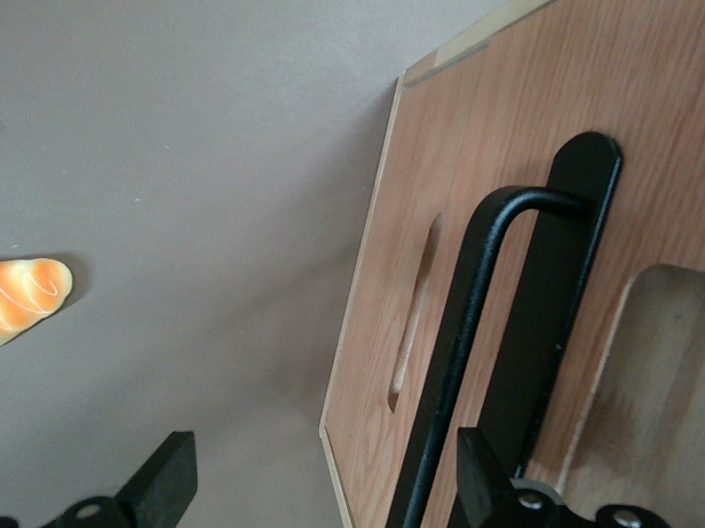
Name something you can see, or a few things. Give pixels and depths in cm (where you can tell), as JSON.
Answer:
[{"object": "handle bar", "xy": [467, 336], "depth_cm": 14.5}, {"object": "top drawer", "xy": [500, 279]}]

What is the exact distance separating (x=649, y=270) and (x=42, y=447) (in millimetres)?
455

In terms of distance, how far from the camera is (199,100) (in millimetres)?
343

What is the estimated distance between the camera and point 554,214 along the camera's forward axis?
0.471 ft

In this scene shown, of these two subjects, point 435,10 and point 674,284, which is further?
point 435,10

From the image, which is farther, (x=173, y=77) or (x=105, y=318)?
(x=105, y=318)

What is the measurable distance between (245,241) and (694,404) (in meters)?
0.32

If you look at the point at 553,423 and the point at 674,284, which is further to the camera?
the point at 553,423

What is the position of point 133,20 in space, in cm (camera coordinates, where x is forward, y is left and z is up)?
(32.4, 15.8, 17.6)

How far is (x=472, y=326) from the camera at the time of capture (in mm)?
144

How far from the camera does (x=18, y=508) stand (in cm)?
38.1

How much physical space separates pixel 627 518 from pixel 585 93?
0.421ft

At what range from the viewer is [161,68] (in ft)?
1.09

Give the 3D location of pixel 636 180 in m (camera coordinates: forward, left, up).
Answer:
(0.126, -0.082, 0.024)

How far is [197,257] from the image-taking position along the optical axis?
0.37 m

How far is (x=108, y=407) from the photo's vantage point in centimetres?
37.8

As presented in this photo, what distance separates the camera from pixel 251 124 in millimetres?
355

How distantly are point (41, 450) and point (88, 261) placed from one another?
17.3 centimetres
